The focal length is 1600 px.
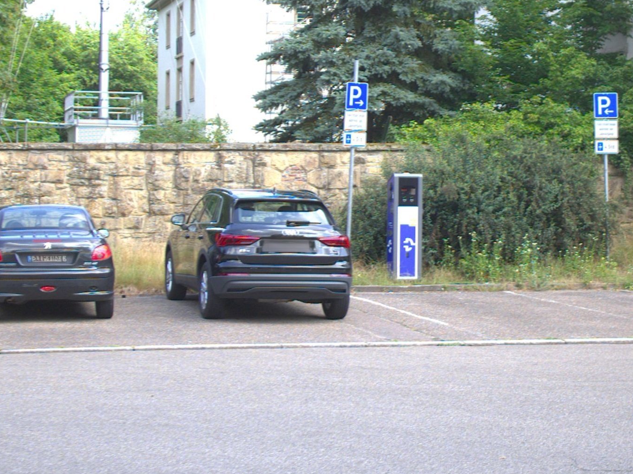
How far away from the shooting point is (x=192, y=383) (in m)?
12.4

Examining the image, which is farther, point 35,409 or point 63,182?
point 63,182

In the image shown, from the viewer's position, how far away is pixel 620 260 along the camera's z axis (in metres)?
26.0

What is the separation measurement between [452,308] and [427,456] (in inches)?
480

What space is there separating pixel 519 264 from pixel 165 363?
1168cm

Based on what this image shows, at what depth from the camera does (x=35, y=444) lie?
9031mm

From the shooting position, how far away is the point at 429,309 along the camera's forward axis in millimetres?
20725

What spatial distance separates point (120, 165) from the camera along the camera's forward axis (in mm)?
26650

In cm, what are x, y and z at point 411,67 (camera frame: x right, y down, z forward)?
(175, -310, 2934)

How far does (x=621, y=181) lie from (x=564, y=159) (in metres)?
3.44

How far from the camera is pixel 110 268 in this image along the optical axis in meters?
19.0

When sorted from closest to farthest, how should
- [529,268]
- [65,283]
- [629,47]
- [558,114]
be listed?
[65,283] → [529,268] → [558,114] → [629,47]

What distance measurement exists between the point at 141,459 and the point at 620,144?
63.5ft

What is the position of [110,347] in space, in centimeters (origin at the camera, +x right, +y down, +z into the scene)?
(-211, 113, 1643)

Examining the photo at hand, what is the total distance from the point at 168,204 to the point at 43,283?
8263 mm

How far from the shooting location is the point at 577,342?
1739cm

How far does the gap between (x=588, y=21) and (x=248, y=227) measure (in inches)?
576

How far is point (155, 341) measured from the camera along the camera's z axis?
16.9 meters

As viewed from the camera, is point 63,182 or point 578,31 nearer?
point 63,182

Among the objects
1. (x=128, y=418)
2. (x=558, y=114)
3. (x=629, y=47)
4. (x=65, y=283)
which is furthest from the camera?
(x=629, y=47)

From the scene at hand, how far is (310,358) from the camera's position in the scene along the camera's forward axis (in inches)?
581

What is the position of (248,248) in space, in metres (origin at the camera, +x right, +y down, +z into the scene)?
(-0.81, 0.14, 18.97)

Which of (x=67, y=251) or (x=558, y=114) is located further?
(x=558, y=114)
